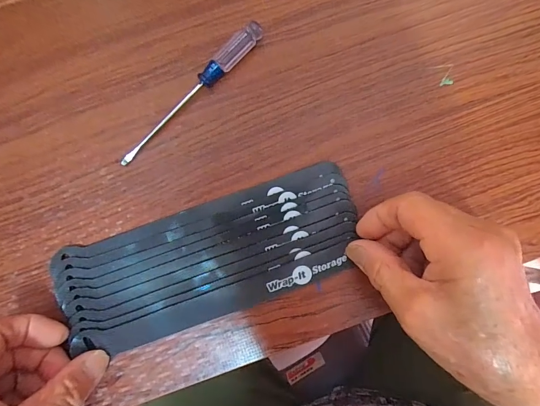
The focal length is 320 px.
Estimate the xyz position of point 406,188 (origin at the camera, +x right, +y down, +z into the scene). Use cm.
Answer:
(9.4, -1.0, 22.0)

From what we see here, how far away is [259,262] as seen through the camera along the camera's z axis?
0.210 metres

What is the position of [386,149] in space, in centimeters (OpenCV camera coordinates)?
(8.0, -3.7, 22.1)

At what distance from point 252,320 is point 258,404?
0.177m

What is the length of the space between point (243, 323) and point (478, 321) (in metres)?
0.134

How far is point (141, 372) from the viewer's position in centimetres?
21.1

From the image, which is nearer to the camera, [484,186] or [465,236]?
[465,236]

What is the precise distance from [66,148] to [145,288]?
11.0 centimetres

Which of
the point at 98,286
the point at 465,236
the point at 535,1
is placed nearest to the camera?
the point at 465,236

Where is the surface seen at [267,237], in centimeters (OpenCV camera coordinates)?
(-0.2, 2.3, 21.0)

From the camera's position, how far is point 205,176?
0.218m

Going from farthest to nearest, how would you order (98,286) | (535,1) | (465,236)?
1. (535,1)
2. (98,286)
3. (465,236)

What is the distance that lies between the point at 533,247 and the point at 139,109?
287mm

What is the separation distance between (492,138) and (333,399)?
28.3cm

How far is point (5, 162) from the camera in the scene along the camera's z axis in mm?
215

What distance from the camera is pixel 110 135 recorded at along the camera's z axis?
22.1 centimetres

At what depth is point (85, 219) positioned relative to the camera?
215 mm

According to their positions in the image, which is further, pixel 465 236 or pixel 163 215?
pixel 163 215

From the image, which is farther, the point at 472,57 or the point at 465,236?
the point at 472,57

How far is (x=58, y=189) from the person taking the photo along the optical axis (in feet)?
0.704

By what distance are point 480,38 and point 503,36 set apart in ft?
0.056

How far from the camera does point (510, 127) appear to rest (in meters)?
0.224

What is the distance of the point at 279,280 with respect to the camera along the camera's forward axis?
0.210m
